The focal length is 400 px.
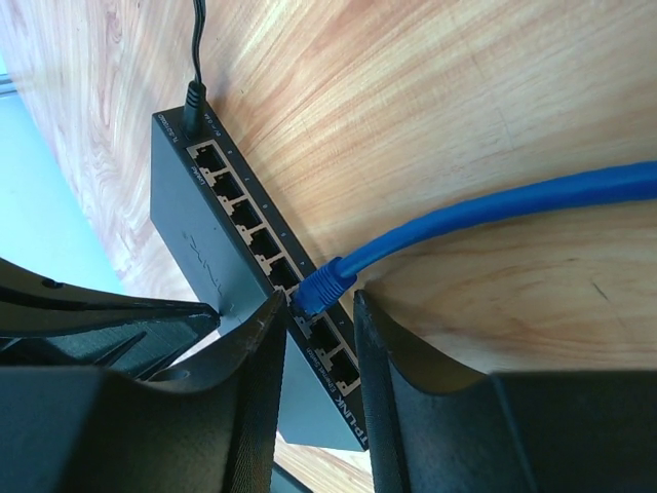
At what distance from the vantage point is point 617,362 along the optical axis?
83 mm

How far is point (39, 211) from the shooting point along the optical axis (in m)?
0.807

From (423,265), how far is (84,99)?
37.7 centimetres

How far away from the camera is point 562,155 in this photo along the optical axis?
7.4cm

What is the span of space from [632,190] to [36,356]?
22.5 cm

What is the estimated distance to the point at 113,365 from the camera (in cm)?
19.8

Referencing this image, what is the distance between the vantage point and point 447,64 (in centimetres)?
8.4

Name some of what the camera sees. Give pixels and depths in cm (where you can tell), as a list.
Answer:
- black power lead (197,42)
- blue plug (325,282): 13.1 cm
- blue cable (493,216)

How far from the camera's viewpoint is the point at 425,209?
10.6 centimetres

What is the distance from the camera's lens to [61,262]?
2.668ft

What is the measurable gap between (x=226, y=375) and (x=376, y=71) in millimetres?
79

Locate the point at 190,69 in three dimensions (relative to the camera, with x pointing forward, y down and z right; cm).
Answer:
(17.5, -7.8, -5.9)

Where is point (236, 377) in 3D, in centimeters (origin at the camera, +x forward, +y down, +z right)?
(7.1, 2.4, -1.6)

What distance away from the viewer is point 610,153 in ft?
0.224

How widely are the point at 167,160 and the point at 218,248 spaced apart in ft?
0.145

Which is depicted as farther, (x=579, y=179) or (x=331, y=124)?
(x=331, y=124)

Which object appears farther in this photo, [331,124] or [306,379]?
[306,379]

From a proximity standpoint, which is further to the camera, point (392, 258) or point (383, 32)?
point (392, 258)
